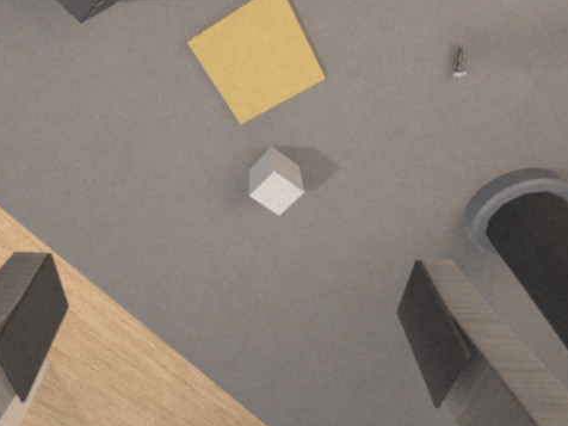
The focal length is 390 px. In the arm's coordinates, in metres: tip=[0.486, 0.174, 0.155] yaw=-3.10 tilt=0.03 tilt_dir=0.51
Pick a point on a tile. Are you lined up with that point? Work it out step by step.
Tile: at (258, 55)
Spot straight below the gripper: (245, 64)
Gap right in the picture ≈ 0.009 m
Gap up in the picture ≈ 0.007 m
Picture right, in the arm's axes = (cos(yaw), sin(yaw)) = (cos(-3.10), sin(-3.10)) = (-0.999, -0.042)
Picture up, in the arm's axes = (-sin(yaw), cos(yaw)) = (0.042, -0.999)
Move = gap right × picture right + gap up × picture up = 0.009 × (-0.999, -0.042) + 0.007 × (0.042, -0.999) = (-0.009, -0.007) m
Target = tip + move = (0.486, 0.174) + (-0.009, -0.007) = (0.477, 0.167) m
Length of the move = √((-0.009)² + (-0.007)²) = 0.011 m
Lined up (within 0.02 m)? 0.011 < 0.02, so yes
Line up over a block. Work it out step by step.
Block: at (275, 181)
Spot straight below the gripper: (245, 64)
Gap right in the picture ≈ 0.026 m
Gap up in the picture ≈ -0.079 m
Picture right, in the arm's axes = (cos(yaw), sin(yaw)) = (cos(-3.10), sin(-3.10)) = (-0.999, -0.042)
Picture up, in the arm's axes = (-sin(yaw), cos(yaw)) = (0.042, -0.999)
Move = gap right × picture right + gap up × picture up = 0.026 × (-0.999, -0.042) + (-0.079) × (0.042, -0.999) = (-0.029, 0.078) m
Target = tip + move = (0.486, 0.174) + (-0.029, 0.078) = (0.457, 0.252) m
Length of the move = √((-0.029)² + 0.078²) = 0.083 m
Already lined up (within 0.02 m)? 0.083 ≥ 0.02, so no
